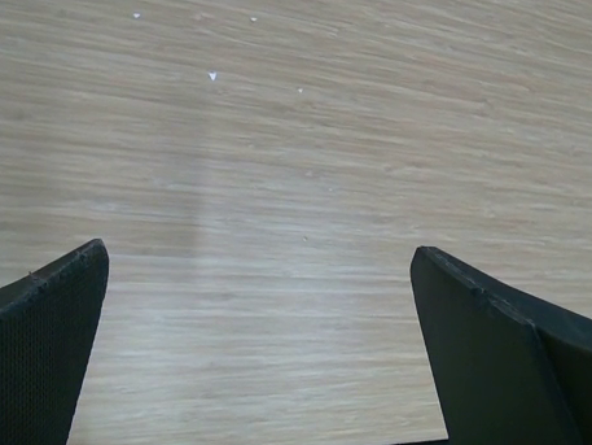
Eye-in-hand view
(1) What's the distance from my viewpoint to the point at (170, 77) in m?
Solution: about 0.336 m
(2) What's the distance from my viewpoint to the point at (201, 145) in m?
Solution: about 0.346 m
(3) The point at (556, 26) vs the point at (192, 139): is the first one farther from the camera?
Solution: yes
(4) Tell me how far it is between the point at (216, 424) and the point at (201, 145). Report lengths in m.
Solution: about 0.193 m
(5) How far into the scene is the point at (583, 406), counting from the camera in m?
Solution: about 0.075 m
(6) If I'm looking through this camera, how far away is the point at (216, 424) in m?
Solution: about 0.359 m
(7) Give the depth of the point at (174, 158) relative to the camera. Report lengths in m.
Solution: about 0.339 m
